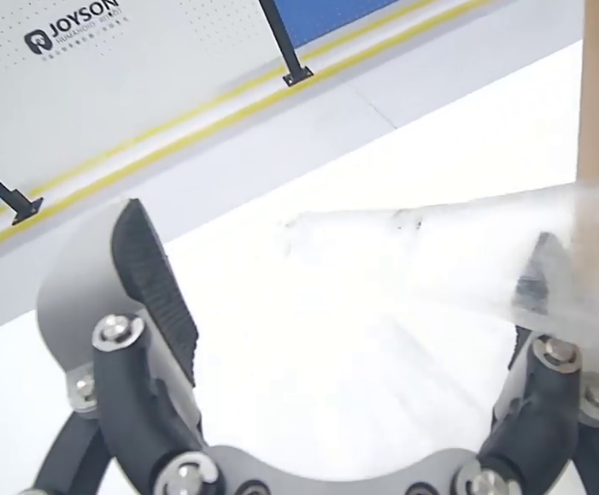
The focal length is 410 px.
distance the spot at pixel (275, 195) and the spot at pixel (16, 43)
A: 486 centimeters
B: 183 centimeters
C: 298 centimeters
B
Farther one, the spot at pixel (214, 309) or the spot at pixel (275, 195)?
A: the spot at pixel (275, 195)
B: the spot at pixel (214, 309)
A
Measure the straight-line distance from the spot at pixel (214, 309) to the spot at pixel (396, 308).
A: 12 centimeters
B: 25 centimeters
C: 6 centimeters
A
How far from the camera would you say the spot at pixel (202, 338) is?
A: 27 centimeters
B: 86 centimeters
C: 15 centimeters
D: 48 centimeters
A
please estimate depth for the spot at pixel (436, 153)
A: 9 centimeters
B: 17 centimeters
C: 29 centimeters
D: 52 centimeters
C
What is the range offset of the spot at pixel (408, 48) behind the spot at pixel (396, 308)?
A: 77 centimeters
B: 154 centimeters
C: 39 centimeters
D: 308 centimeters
B
